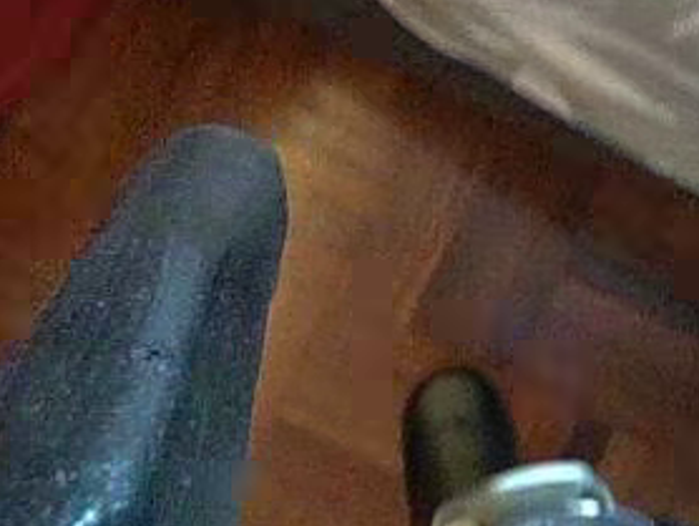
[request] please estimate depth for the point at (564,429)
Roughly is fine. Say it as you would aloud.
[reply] six hundred fifty-one millimetres
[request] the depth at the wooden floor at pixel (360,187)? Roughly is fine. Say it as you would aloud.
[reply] six hundred forty-eight millimetres
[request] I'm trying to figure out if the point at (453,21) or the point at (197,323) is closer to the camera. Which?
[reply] the point at (197,323)
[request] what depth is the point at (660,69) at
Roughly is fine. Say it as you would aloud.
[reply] three hundred thirty-one millimetres
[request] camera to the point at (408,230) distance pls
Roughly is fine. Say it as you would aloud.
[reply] six hundred forty-eight millimetres
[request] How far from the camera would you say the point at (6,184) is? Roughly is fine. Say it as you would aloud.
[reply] six hundred sixty-four millimetres
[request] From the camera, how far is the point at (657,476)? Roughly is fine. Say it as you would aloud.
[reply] six hundred forty-nine millimetres
